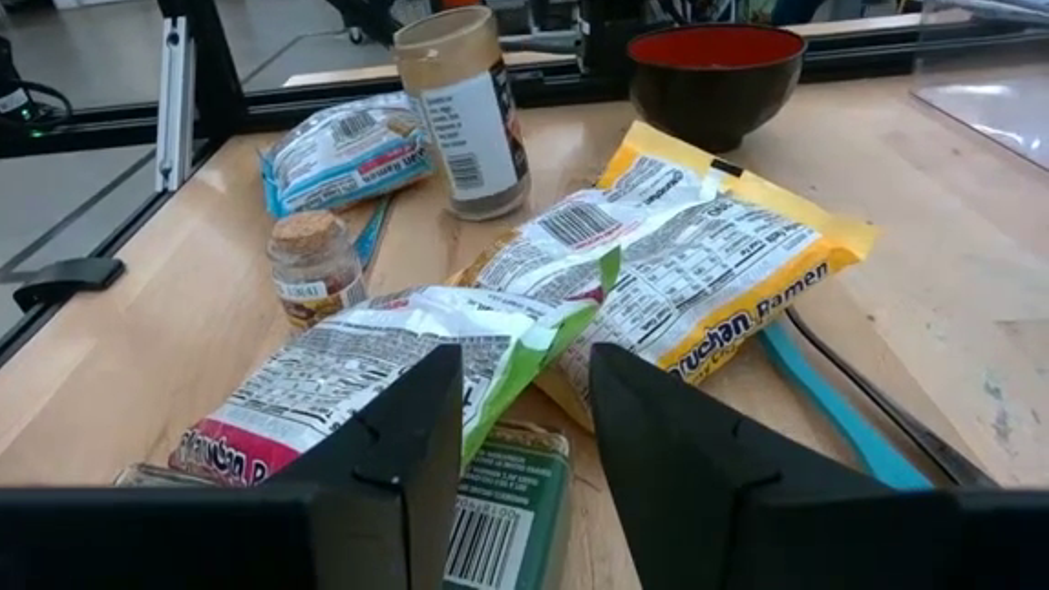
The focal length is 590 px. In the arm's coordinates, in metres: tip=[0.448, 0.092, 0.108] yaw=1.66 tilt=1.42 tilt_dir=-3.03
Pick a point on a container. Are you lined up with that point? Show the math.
Container: at (450, 61)
Going straight down, the gripper lands at: (549, 573)
Offset right in the picture: about -0.017 m
Offset up in the picture: about 0.236 m
Picture right, in the arm's axes = (cos(yaw), sin(yaw)) = (cos(1.66), sin(1.66)) = (-0.089, 0.996)
Picture up, in the arm's axes = (-sin(yaw), cos(yaw)) = (-0.996, -0.089)
Move = offset right * picture right + offset up * picture up = -0.017 * (-0.089, 0.996) + 0.236 * (-0.996, -0.089) = (-0.234, -0.038) m
Target = tip + move = (0.448, 0.092) + (-0.234, -0.038) = (0.214, 0.054) m
Length of the move = sqrt((-0.234)^2 + (-0.038)^2) = 0.237 m
Lined up (within 0.02 m)? 0.237 >= 0.02, so no
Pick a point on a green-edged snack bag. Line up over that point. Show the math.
Green-edged snack bag: at (344, 360)
Going straight down, the gripper lands at: (549, 573)
Offset right in the picture: about -0.056 m
Offset up in the picture: about 0.064 m
Picture right, in the arm's axes = (cos(yaw), sin(yaw)) = (cos(1.66), sin(1.66)) = (-0.089, 0.996)
Picture up, in the arm's axes = (-sin(yaw), cos(yaw)) = (-0.996, -0.089)
Move = offset right * picture right + offset up * picture up = -0.056 * (-0.089, 0.996) + 0.064 * (-0.996, -0.089) = (-0.059, -0.061) m
Target = tip + move = (0.448, 0.092) + (-0.059, -0.061) = (0.389, 0.031) m
Length of the move = sqrt((-0.059)^2 + (-0.061)^2) = 0.085 m
Lined up before moving (within 0.02 m)? 0.085 >= 0.02, so no
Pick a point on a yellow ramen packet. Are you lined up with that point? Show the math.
Yellow ramen packet: at (730, 243)
Going straight down, the gripper lands at: (549, 573)
Offset right in the picture: about 0.087 m
Offset up in the picture: about 0.119 m
Picture right, in the arm's axes = (cos(yaw), sin(yaw)) = (cos(1.66), sin(1.66)) = (-0.089, 0.996)
Picture up, in the arm's axes = (-sin(yaw), cos(yaw)) = (-0.996, -0.089)
Move = offset right * picture right + offset up * picture up = 0.087 * (-0.089, 0.996) + 0.119 * (-0.996, -0.089) = (-0.126, 0.076) m
Target = tip + move = (0.448, 0.092) + (-0.126, 0.076) = (0.322, 0.168) m
Length of the move = sqrt((-0.126)^2 + 0.076^2) = 0.147 m
Lined up (within 0.02 m)? 0.147 >= 0.02, so no
